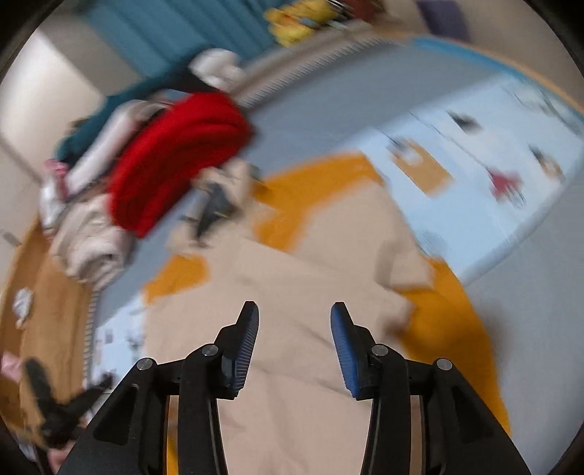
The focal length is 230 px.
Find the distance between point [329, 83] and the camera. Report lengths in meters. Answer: ~0.625 m
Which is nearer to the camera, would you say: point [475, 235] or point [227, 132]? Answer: Point [475, 235]
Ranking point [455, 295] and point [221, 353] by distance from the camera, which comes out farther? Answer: Point [455, 295]
